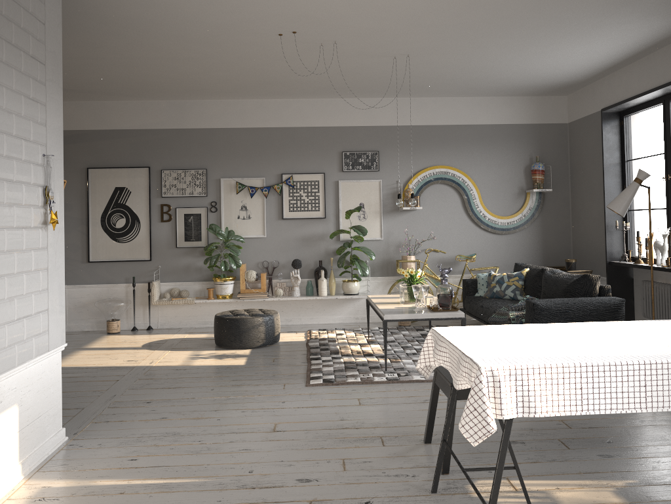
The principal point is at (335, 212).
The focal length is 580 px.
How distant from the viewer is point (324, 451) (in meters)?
3.32

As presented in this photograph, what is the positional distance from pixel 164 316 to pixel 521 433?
208 inches

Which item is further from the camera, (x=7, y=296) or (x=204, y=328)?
(x=204, y=328)

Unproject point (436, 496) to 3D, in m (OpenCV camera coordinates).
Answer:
(0.48, 1.35, 2.75)

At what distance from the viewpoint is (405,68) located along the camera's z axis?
6372mm

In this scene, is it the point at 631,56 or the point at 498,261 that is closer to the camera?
the point at 631,56

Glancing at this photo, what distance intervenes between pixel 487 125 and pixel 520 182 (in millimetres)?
899

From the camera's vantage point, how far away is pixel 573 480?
2891 mm

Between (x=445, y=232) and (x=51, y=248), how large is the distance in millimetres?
5413

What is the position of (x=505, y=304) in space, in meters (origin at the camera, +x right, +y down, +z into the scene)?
(1.82, 0.99, 6.19)

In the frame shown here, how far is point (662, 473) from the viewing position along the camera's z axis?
2.94m

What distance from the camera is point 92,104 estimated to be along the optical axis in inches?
300

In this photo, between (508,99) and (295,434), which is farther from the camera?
(508,99)

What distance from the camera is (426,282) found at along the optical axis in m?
7.59

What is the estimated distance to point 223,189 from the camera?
7667 mm

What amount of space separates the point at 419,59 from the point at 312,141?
2.20 meters

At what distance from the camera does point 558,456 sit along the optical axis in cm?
318

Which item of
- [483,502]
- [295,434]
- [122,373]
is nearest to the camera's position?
[483,502]

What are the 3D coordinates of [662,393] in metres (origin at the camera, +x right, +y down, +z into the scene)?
(1.17, 0.65, 2.07)

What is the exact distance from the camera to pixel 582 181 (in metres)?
7.57

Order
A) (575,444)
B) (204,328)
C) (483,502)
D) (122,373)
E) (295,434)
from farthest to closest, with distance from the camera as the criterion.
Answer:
1. (204,328)
2. (122,373)
3. (295,434)
4. (575,444)
5. (483,502)

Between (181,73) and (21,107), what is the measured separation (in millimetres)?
3406

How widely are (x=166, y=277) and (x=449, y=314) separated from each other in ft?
13.5
